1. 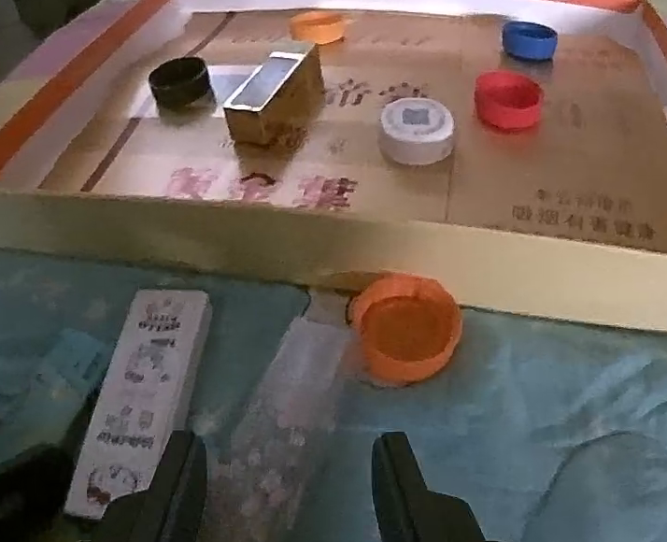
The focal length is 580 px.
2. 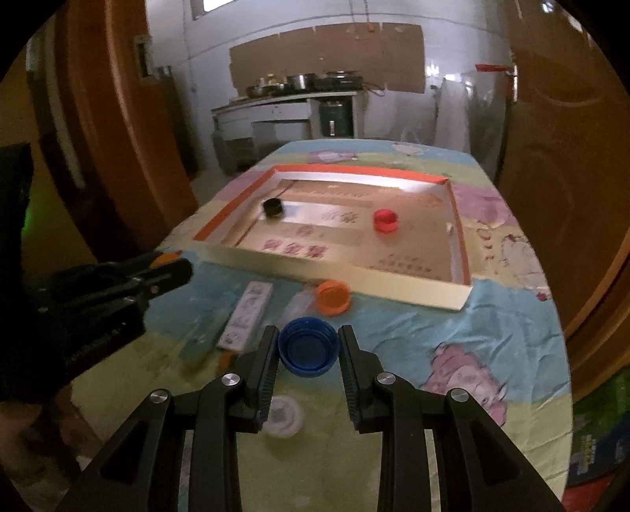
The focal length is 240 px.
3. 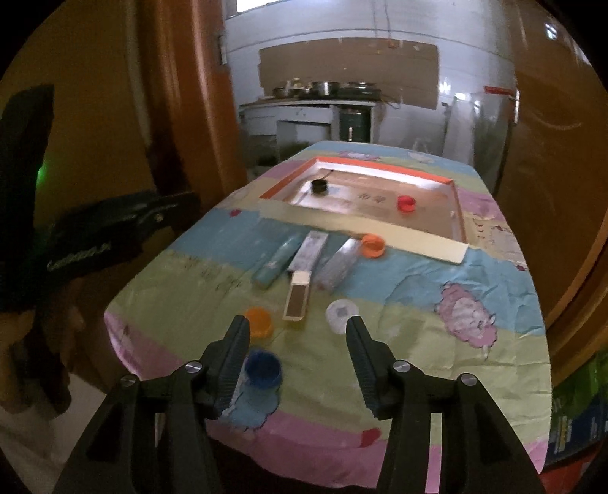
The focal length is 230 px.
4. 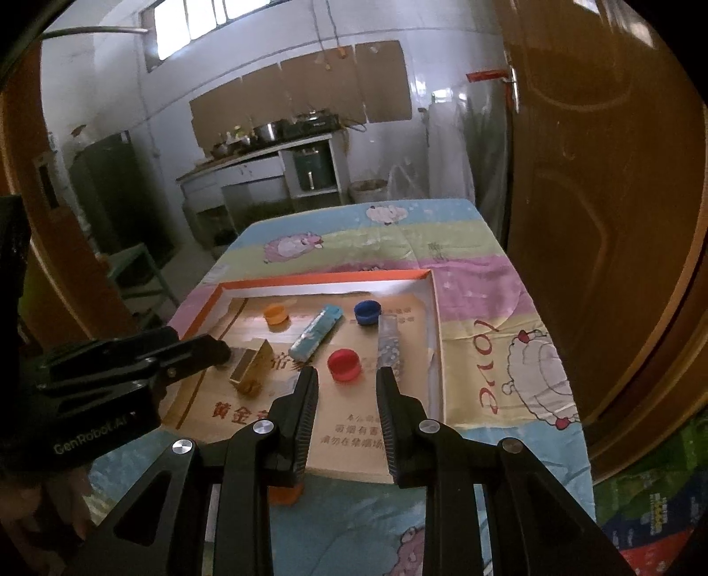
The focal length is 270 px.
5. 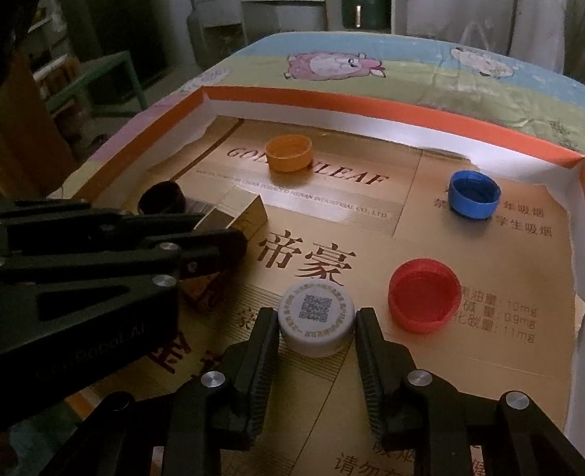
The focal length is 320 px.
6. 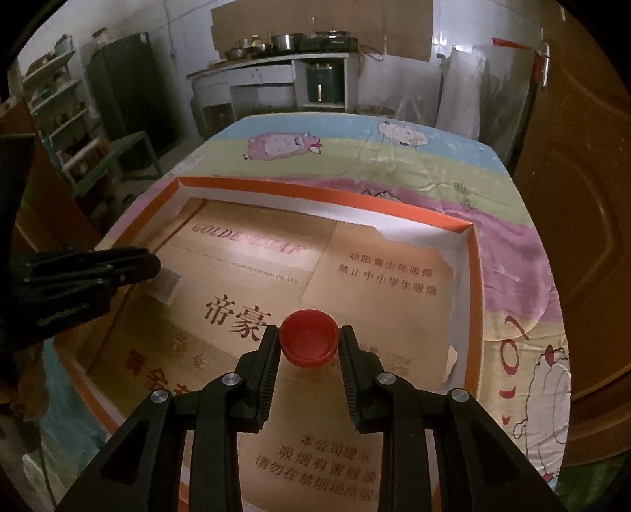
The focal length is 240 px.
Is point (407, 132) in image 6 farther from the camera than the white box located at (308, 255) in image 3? yes
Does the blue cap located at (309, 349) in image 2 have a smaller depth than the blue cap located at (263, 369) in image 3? yes
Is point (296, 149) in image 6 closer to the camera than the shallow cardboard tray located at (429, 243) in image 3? no
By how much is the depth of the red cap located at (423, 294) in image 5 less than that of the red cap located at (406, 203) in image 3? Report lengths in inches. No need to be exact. 8 inches
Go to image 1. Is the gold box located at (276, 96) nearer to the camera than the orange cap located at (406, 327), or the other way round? the orange cap
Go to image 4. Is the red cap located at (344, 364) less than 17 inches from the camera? yes
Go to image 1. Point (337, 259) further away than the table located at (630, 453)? yes
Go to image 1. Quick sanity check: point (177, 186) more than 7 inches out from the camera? yes
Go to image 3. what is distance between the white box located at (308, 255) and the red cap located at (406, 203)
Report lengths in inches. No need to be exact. 7 inches
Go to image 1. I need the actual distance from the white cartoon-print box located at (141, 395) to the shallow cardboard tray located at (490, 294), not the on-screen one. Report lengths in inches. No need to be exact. 4 inches
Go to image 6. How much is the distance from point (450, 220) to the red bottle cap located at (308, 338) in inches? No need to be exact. 5 inches
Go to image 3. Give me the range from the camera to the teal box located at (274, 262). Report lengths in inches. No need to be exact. 10 inches
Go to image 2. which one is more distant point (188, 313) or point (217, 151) point (217, 151)
